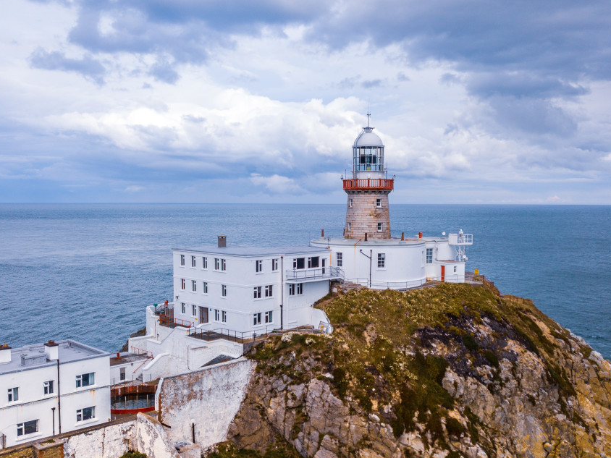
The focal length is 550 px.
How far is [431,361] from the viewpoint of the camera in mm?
40606

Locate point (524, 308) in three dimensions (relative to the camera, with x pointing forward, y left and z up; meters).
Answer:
(52.26, -21.39, -7.81)

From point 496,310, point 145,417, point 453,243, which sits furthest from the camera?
point 453,243

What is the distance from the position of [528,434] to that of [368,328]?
1415 cm

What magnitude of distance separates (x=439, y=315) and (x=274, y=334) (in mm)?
13792

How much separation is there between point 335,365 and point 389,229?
22.2 m

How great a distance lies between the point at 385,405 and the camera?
37199mm

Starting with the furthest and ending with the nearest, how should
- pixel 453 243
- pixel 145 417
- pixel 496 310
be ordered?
pixel 453 243 → pixel 496 310 → pixel 145 417

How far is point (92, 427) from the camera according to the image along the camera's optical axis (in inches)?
1374

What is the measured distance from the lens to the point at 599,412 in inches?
1737

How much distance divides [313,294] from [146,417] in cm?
1963

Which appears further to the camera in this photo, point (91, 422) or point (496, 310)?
point (496, 310)

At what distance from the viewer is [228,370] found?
3956 cm

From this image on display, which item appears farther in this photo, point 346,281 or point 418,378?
point 346,281

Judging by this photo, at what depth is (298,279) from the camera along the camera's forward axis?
1861 inches

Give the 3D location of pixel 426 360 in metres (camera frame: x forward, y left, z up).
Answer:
(40.63, -9.14, -9.95)

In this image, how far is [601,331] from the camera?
2793 inches

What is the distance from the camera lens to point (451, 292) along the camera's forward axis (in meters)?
48.9

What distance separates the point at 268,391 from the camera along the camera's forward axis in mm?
40136

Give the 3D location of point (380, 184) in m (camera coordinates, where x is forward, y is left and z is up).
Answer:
(55.53, -7.63, 4.50)

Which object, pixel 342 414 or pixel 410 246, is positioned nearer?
pixel 342 414

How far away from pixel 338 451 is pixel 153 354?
19.1 meters

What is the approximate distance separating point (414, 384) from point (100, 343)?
4282cm
